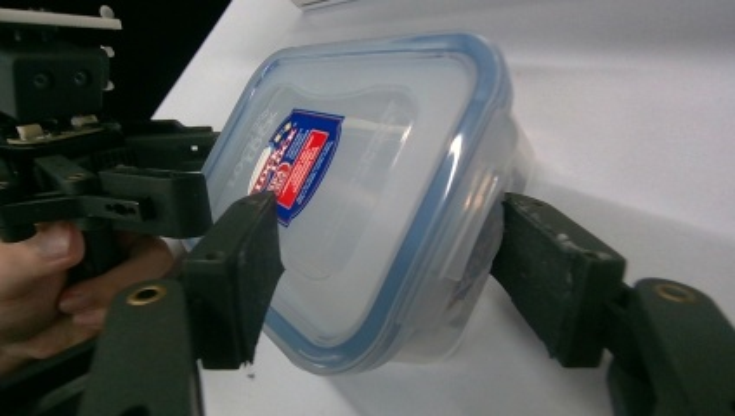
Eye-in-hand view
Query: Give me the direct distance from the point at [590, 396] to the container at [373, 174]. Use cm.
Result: 7.3
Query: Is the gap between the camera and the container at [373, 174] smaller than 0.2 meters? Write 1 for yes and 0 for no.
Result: 1
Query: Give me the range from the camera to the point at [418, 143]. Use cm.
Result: 9.3
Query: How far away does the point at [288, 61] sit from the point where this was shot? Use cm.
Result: 15.4
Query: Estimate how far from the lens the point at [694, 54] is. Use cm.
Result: 11.0
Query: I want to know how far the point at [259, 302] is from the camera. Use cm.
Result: 7.9
